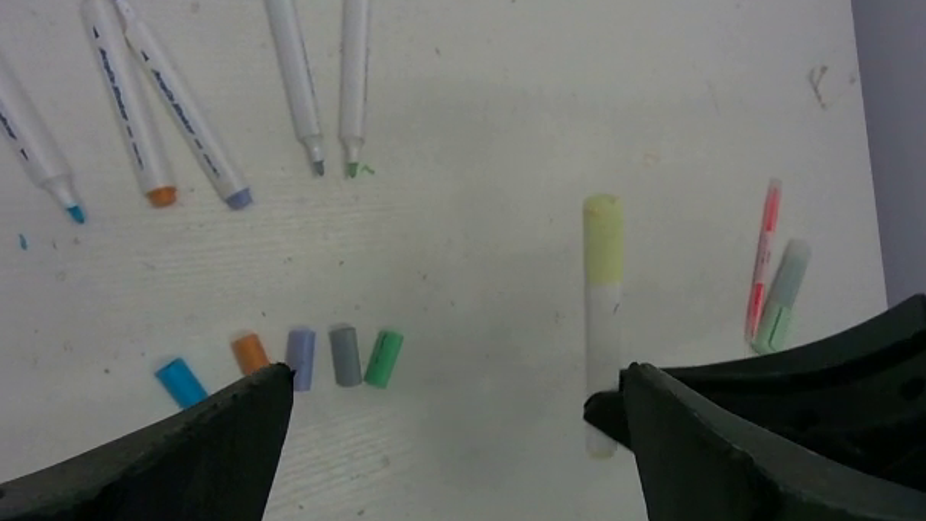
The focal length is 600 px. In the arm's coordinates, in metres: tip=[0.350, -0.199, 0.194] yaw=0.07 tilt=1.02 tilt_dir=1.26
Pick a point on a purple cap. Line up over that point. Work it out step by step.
Purple cap: pixel (300, 350)
Going straight down, the gripper lands at: (294, 340)
Error right in the image ≈ 0.003 m
Error up in the image ≈ -0.005 m
Image right, in the arm's axes = (cos(yaw), sin(yaw)) = (cos(0.07), sin(0.07)) = (0.998, 0.070)
Image up, in the arm's axes = (-sin(yaw), cos(yaw)) = (-0.070, 0.998)
Move = error right × image right + error up × image up = 0.003 × (0.998, 0.070) + (-0.005) × (-0.070, 0.998) = (0.003, -0.005) m
Target = tip + move = (0.350, -0.199) + (0.003, -0.005) = (0.353, -0.204) m
Length of the move = √(0.003² + (-0.005)²) = 0.006 m
Already lined up (within 0.02 m)? 0.006 < 0.02, so yes
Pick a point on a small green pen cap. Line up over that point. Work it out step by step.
Small green pen cap: pixel (388, 339)
Going straight down, the gripper lands at: (294, 340)
Error right in the image ≈ 0.051 m
Error up in the image ≈ -0.001 m
Image right, in the arm's axes = (cos(yaw), sin(yaw)) = (cos(0.07), sin(0.07)) = (0.998, 0.070)
Image up, in the arm's axes = (-sin(yaw), cos(yaw)) = (-0.070, 0.998)
Move = error right × image right + error up × image up = 0.051 × (0.998, 0.070) + (-0.001) × (-0.070, 0.998) = (0.051, 0.003) m
Target = tip + move = (0.350, -0.199) + (0.051, 0.003) = (0.401, -0.196) m
Length of the move = √(0.051² + 0.003²) = 0.051 m
Already lined up (within 0.02 m)? 0.051 ≥ 0.02, so no
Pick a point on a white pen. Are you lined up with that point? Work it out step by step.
White pen: pixel (194, 129)
Going straight down, the gripper lands at: (294, 340)
Error right in the image ≈ -0.050 m
Error up in the image ≈ 0.101 m
Image right, in the arm's axes = (cos(yaw), sin(yaw)) = (cos(0.07), sin(0.07)) = (0.998, 0.070)
Image up, in the arm's axes = (-sin(yaw), cos(yaw)) = (-0.070, 0.998)
Move = error right × image right + error up × image up = -0.050 × (0.998, 0.070) + 0.101 × (-0.070, 0.998) = (-0.057, 0.097) m
Target = tip + move = (0.350, -0.199) + (-0.057, 0.097) = (0.293, -0.102) m
Length of the move = √((-0.057)² + 0.097²) = 0.113 m
Lined up (within 0.02 m)? 0.113 ≥ 0.02, so no
